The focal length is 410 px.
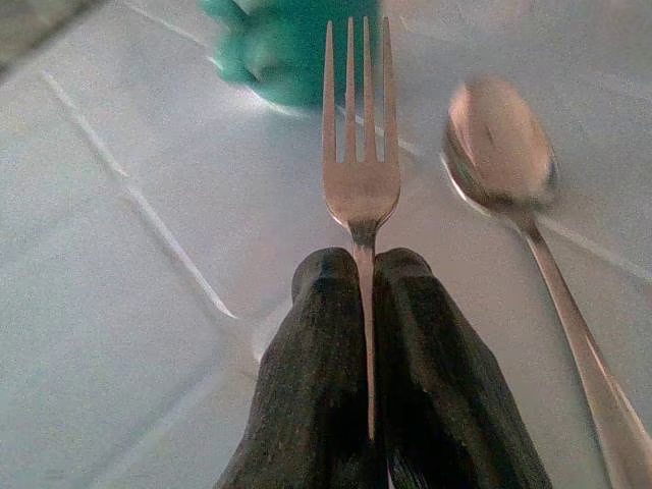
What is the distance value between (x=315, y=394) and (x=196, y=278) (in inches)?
3.59

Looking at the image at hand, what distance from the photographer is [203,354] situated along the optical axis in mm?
119

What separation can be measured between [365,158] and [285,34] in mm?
77

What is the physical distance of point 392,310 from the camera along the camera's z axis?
72mm

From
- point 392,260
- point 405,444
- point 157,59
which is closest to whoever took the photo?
point 405,444

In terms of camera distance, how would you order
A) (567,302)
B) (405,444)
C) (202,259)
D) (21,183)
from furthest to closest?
(21,183) → (202,259) → (567,302) → (405,444)

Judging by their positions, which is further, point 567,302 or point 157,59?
point 157,59

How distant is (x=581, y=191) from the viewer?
14.0 cm

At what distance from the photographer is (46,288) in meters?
0.143

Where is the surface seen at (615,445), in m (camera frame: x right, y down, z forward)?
(0.065, 0.046, 0.091)

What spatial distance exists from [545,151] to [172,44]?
0.248m

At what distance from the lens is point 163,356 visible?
120 millimetres

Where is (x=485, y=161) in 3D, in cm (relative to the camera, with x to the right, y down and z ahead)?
(5.7, -2.7, 14.3)

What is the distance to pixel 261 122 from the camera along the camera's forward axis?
0.196 m

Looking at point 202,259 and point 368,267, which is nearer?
point 368,267

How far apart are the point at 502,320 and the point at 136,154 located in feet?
0.559

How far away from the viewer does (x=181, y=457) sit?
101mm

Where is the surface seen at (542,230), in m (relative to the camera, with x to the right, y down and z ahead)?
(0.070, -0.002, 0.129)

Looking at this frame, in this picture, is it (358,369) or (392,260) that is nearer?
(358,369)

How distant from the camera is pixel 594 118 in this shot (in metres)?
0.168

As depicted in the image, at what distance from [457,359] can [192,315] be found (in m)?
0.091

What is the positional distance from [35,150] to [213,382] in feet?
0.561

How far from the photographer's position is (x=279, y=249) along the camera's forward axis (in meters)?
0.141
